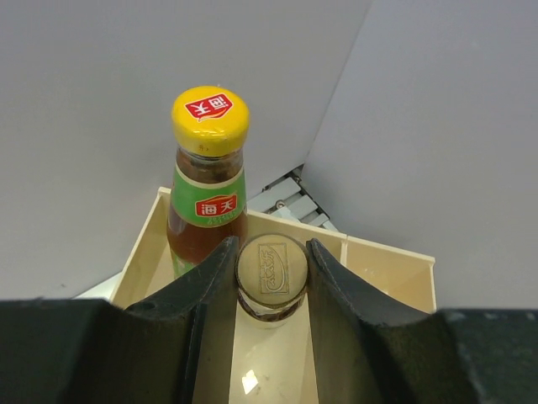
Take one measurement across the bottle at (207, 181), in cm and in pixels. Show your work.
Physical size ≈ 3.4 cm
Edges: (174, 181), (244, 182)
Size in pixels = √((244 − 174)² + (182 − 181)²) = 70 px
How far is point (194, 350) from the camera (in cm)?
6.7
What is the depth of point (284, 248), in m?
0.130
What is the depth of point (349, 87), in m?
0.302
